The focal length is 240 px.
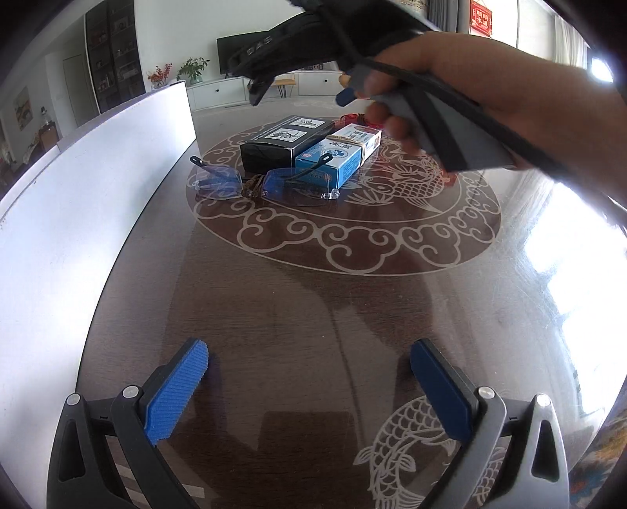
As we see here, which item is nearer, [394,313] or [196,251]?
[394,313]

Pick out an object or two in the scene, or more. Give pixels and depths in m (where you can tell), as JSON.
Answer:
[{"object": "long white container", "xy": [98, 165]}, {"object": "black box", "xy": [282, 143], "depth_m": 0.193}, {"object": "dark table", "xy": [298, 298], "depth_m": 0.135}, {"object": "blue-and-white box", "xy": [339, 155], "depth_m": 0.192}]

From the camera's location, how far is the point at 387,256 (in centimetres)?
15.4

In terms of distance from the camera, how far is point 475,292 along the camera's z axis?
0.134 meters

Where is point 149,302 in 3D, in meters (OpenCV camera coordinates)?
(-0.103, 0.021, 0.132)

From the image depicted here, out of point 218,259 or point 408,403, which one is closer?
point 408,403

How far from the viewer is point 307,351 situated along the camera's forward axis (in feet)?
0.379

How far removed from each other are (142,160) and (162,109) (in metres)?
0.076

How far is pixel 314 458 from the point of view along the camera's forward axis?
8.2 centimetres

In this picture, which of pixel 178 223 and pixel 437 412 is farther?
pixel 178 223

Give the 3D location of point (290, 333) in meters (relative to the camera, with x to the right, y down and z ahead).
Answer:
(-0.009, 0.033, 0.121)

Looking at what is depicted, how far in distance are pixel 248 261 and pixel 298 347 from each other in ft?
0.217

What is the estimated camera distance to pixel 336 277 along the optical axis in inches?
5.63

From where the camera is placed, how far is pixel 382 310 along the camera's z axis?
0.423 feet

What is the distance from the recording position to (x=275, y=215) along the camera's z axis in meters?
0.180

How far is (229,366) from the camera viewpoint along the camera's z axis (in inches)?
4.33

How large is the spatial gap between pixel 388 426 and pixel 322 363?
4.6cm

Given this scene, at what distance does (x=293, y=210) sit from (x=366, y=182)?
82 mm
